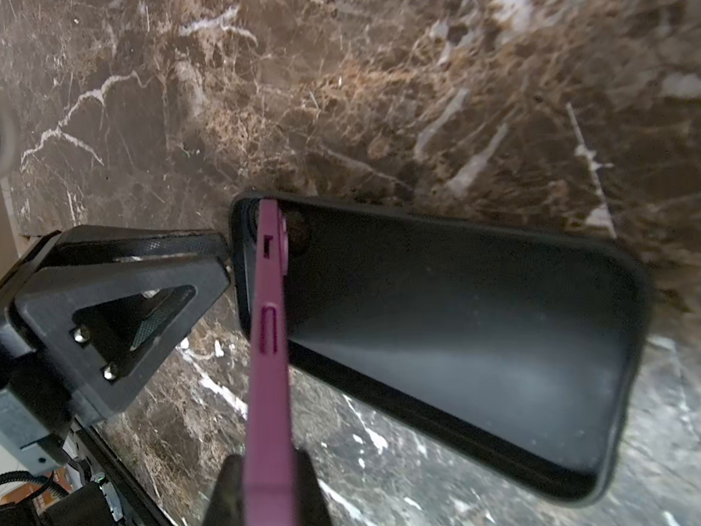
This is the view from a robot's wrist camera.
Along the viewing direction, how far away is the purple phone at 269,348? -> 80 mm.
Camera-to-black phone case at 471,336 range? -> 140 mm.
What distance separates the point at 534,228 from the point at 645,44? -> 45 mm.
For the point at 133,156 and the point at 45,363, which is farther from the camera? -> The point at 133,156.
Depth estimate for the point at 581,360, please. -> 125 mm.
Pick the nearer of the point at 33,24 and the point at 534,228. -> The point at 534,228.
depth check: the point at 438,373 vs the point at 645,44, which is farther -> The point at 438,373.
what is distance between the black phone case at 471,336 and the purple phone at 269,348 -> 81 mm.
